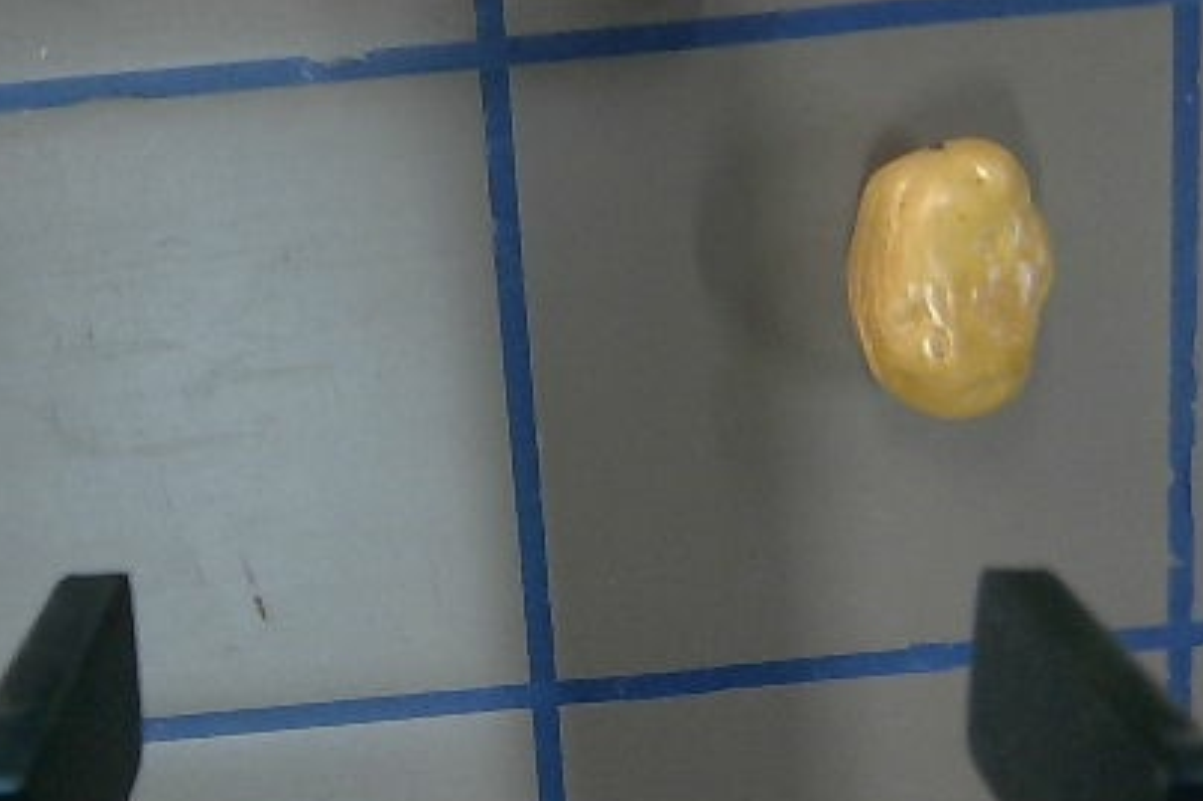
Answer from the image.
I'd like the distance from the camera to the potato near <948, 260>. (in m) 0.436 meters.
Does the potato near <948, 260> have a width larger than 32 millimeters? Yes.
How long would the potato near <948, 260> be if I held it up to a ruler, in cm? 9.0 centimeters.
